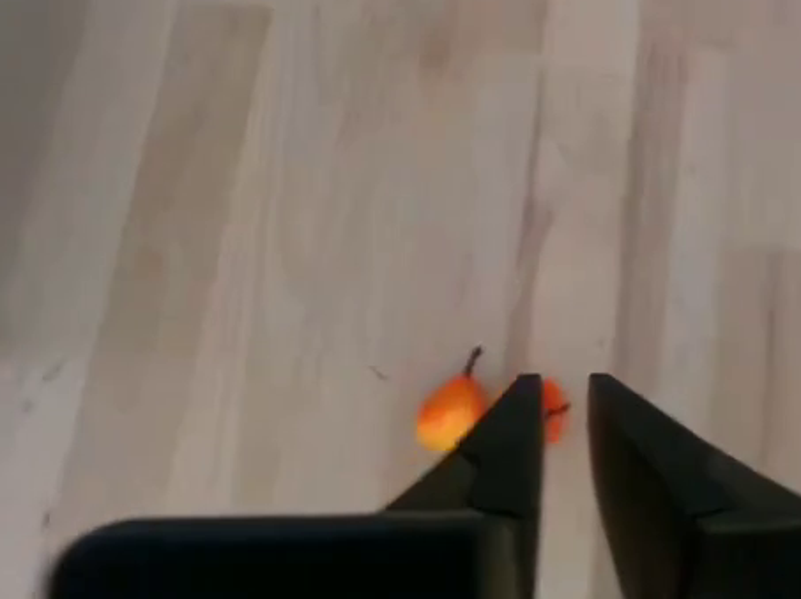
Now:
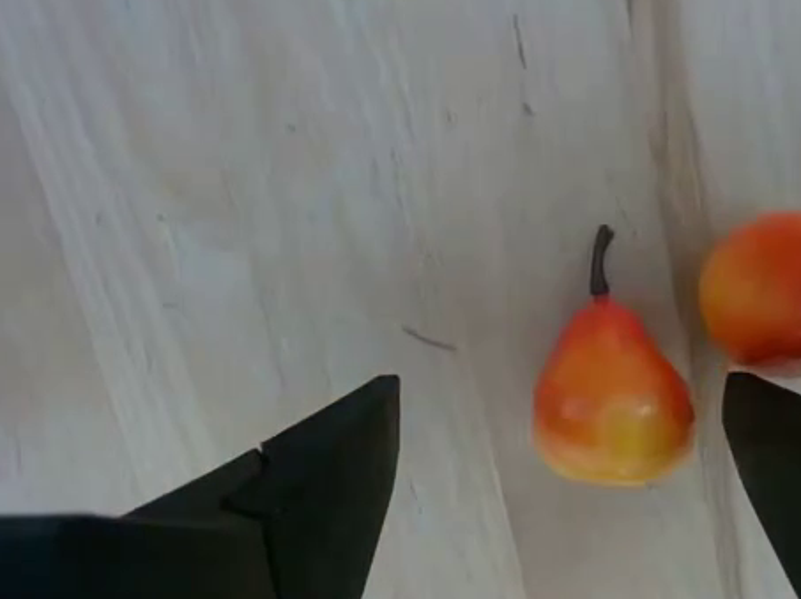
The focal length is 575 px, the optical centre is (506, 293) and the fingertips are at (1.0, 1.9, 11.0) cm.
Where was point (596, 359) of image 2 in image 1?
[454, 394]
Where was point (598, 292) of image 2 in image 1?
[467, 372]
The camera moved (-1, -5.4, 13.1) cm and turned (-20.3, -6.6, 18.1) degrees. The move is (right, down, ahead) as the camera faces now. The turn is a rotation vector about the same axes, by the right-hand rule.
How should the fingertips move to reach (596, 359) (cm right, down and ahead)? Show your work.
In image 1: (454, 394)
Lens distortion: small
Without the rotation = (454, 394) rotated by (20.3, 6.6, -18.1) degrees = (522, 192)
Parallax in y = 192 - 359 = -167 px
Pixels from centre = 192 - 293 = -101 px
Depth = (focal length * move down - pixels from centre * move ahead) / parallax = (575 * (-5.4) - (-101) * 13.1) / (-167) = (-3105 - (-1323.1)) / (-167) = -1781.9 / (-167) = 10.7 cm
Right of the camera = (x - centre x) * depth / focal length = (596 - 506) * 10.7 / 575 = 1.7 cm
Down from the camera = (y - centre y) * depth / focal length = (359 - 293) * 10.7 / 575 = 1.2 cm
From the fingertips = (right, down, depth) - fingertips = (1.7, 1.2, 10.7) - (1.0, 1.9, 11.0) = (0.7, -0.7, -0.3) cm
Between the fingers? yes
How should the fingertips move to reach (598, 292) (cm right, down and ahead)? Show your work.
In image 1: (467, 372)
Lens distortion: small
Without the rotation = (467, 372) rotated by (20.3, 6.6, -18.1) degrees = (527, 167)
Parallax in y = 167 - 292 = -125 px
Pixels from centre = 167 - 293 = -126 px
Depth = (focal length * move down - pixels from centre * move ahead) / parallax = (575 * (-5.4) - (-126) * 13.1) / (-125) = (-3105 - (-1650.6)) / (-125) = -1454.4 / (-125) = 11.6 cm
Right of the camera = (x - centre x) * depth / focal length = (598 - 506) * 11.6 / 575 = 1.9 cm
Down from the camera = (y - centre y) * depth / focal length = (292 - 293) * 11.6 / 575 = 0.0 cm
From the fingertips = (right, down, depth) - fingertips = (1.9, 0.0, 11.6) - (1.0, 1.9, 11.0) = (0.9, -1.9, 0.6) cm
Between the fingers? maybe
